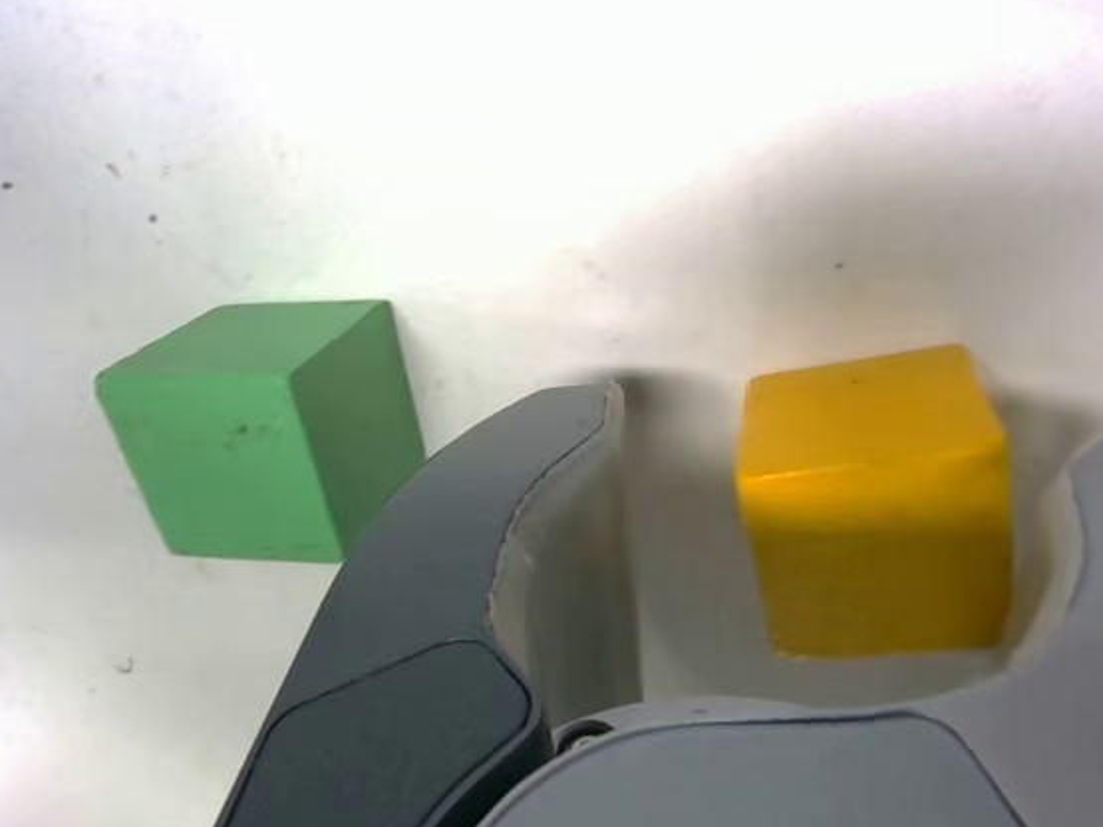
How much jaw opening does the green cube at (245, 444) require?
2.2in.
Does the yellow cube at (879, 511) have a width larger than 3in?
No.
